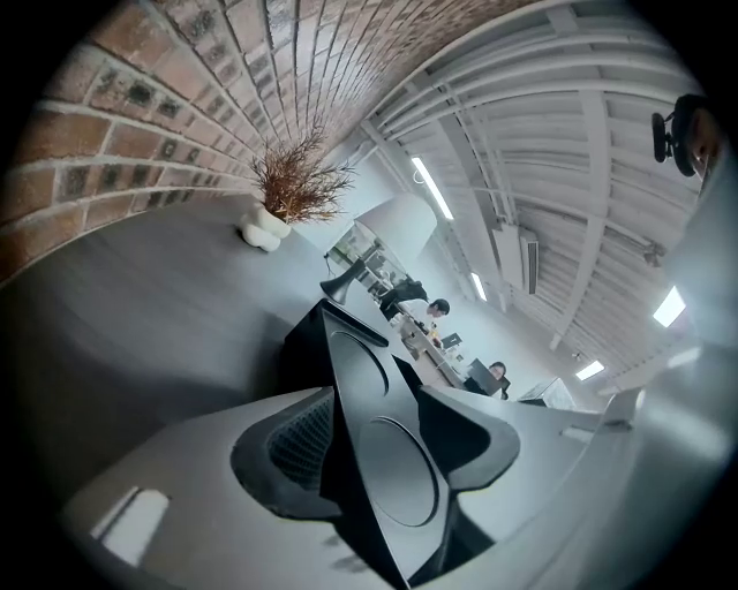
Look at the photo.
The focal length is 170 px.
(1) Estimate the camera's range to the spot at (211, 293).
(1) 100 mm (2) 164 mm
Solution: 2
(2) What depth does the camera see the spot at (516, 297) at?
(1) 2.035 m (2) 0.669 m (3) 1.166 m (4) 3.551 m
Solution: 4
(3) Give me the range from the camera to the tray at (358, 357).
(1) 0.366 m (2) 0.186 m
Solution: 2
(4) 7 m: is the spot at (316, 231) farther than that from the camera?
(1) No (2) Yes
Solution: 1
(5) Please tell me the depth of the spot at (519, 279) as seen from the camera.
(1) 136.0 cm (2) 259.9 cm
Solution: 2
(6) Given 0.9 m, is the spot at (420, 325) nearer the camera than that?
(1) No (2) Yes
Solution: 1
